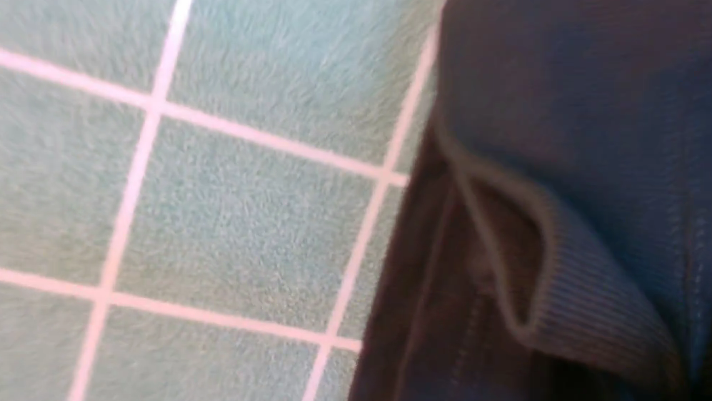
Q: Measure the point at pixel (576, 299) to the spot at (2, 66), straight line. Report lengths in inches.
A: I'd say 4.0 inches.
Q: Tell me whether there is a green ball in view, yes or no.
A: No, there is no green ball in view.
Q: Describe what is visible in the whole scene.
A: A dark navy or black piece of fabric, possibly a garment, fills the right side of the view, with a folded edge and visible stitching. It lies on a pale blue-green textured surface crossed by light pinkish lines that form a grid.
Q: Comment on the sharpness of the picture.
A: The picture is somewhat soft and blurry, with little fine detail in the darker areas.
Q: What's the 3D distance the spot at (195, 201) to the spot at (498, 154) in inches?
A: It comes to 2.3 inches.
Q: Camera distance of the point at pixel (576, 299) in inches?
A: About 3.5 inches from the camera.
